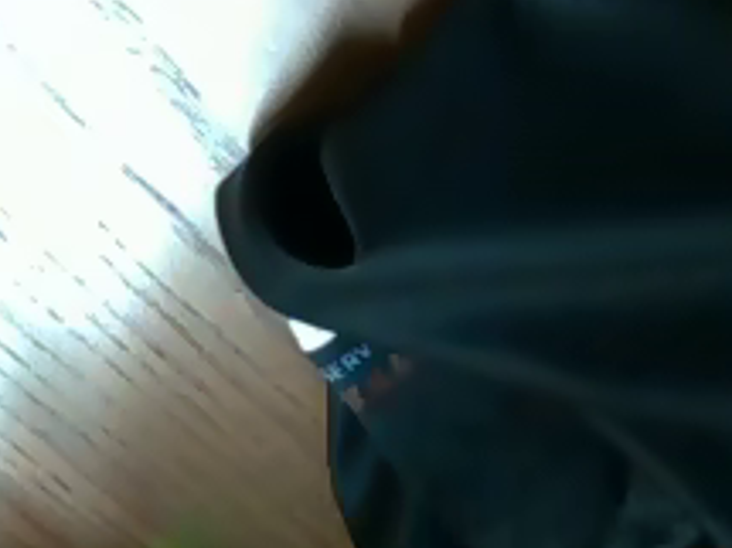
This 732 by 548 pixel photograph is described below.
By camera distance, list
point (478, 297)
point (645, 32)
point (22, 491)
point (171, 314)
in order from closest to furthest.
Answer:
point (645, 32) → point (478, 297) → point (171, 314) → point (22, 491)

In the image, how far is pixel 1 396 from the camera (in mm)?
236

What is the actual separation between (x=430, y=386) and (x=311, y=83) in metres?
0.064

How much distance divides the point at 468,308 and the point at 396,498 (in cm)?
5.4

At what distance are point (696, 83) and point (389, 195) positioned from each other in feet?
0.181

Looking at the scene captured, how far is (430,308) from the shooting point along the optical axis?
0.660ft

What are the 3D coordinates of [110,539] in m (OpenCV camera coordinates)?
(-0.056, 0.059, 0.257)

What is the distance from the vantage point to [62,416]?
0.238m

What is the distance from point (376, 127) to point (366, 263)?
2.4 centimetres

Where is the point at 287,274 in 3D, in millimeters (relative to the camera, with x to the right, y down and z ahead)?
(-13, 0, 201)

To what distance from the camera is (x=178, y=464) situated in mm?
243

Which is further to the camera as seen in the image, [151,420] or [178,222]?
[151,420]

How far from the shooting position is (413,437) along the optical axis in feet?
0.736

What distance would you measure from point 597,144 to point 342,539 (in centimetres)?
11.5

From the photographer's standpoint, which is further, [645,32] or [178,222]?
[178,222]

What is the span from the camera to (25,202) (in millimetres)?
210

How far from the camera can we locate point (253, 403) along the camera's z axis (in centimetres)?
23.2

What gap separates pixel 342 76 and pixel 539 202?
1.58 inches

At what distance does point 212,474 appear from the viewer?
245 mm

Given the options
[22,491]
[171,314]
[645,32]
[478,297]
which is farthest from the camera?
[22,491]

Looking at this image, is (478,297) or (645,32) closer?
(645,32)

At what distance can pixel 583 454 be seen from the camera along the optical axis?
221 mm

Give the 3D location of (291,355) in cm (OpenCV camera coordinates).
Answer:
(-1.4, 1.6, 22.5)
